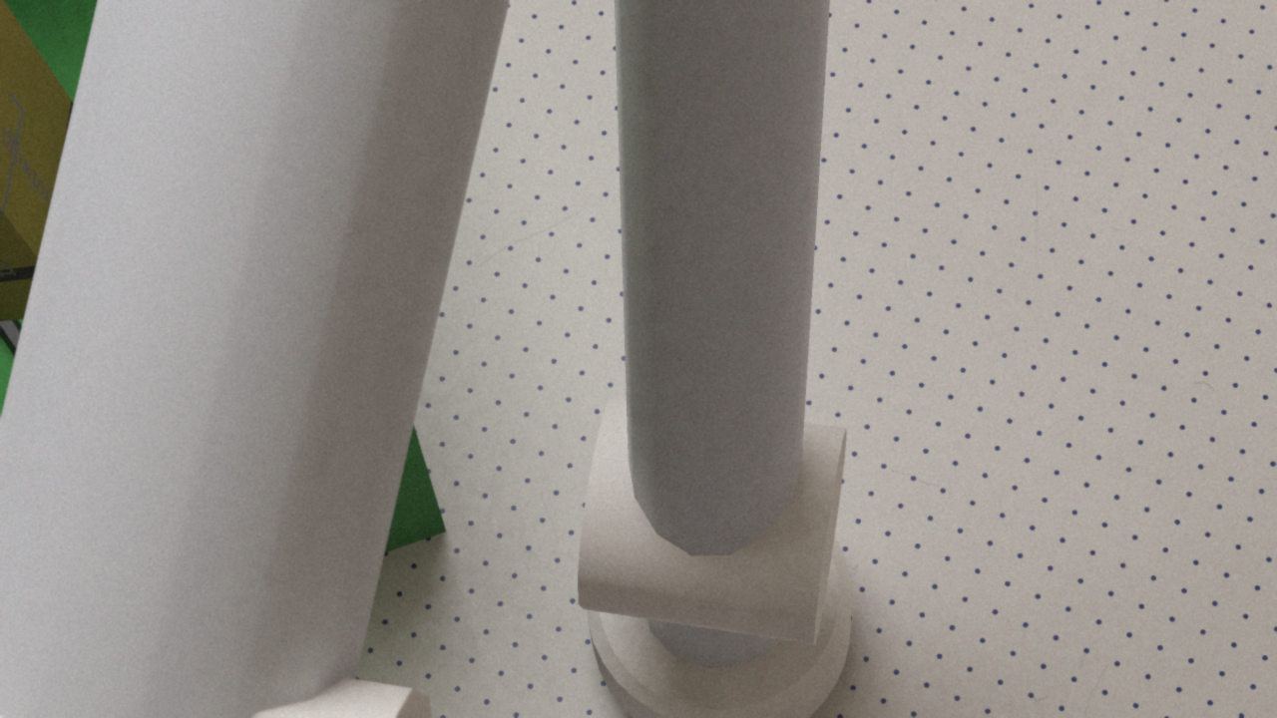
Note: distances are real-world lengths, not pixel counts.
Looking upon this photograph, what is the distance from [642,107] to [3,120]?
0.687ft

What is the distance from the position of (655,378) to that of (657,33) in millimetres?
139

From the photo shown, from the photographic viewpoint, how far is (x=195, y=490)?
343 mm

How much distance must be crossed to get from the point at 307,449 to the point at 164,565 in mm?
20

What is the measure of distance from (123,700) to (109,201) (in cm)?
5.6

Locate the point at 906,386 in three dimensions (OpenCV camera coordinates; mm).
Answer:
(86, 9, 1003)

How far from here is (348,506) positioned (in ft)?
1.158

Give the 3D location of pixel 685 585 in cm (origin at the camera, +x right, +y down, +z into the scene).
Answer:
(1.3, 6.2, 85.7)

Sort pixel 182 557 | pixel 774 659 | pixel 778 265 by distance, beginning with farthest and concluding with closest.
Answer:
pixel 774 659 > pixel 778 265 > pixel 182 557

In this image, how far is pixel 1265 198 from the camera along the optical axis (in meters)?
1.023

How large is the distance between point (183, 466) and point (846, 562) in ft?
2.135

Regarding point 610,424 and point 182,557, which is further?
point 610,424

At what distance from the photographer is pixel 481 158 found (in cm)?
104.2

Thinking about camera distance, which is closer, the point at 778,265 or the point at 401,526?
the point at 778,265

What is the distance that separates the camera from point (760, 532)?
0.846 m

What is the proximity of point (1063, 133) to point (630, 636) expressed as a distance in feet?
0.771

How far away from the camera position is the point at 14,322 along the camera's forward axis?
1016 millimetres

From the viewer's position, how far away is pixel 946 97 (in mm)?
1043

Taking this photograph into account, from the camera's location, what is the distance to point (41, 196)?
0.838m

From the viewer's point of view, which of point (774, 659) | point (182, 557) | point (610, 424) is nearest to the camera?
point (182, 557)

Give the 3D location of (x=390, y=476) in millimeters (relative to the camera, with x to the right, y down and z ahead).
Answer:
(-29, 14, 361)

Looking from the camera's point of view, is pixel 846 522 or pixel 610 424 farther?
pixel 846 522

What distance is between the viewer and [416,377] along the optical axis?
0.362 metres
